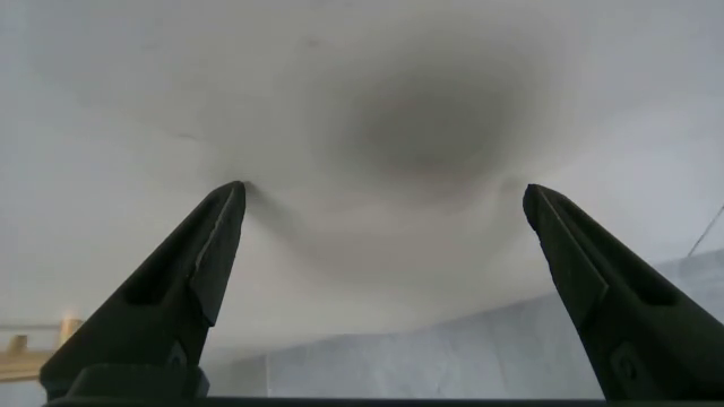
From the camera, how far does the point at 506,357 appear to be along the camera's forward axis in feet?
2.006

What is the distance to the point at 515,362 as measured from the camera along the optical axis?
60.2 centimetres

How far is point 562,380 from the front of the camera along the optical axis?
553 millimetres

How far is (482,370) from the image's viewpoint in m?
0.630

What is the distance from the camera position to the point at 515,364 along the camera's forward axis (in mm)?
601

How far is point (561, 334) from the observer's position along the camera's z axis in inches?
22.46
